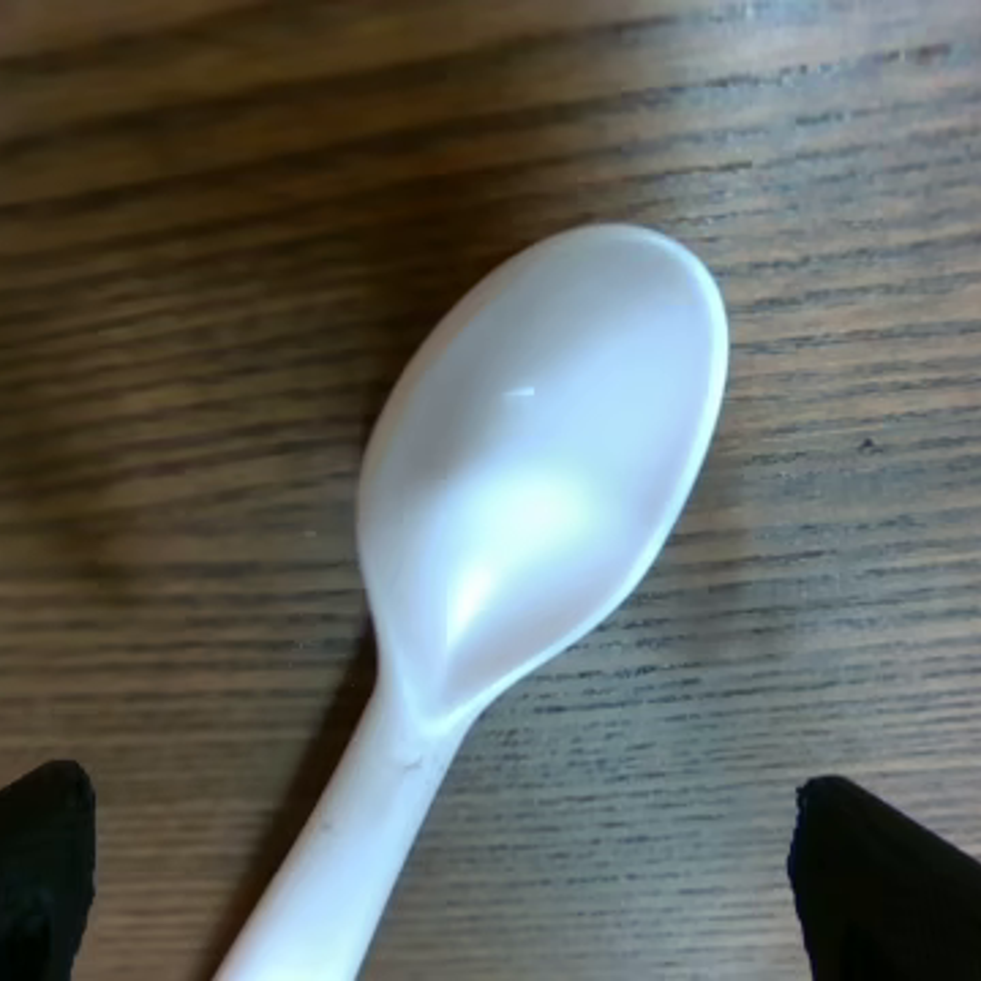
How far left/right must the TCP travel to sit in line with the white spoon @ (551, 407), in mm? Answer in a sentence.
The left/right displacement of the white spoon @ (551, 407) relative to the tool tip is 11 mm to the right.
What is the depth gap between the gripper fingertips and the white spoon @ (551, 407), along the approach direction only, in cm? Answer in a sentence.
Projected onto the approach axis, the distance from the fingertips to the white spoon @ (551, 407) comes to 1.0 cm.
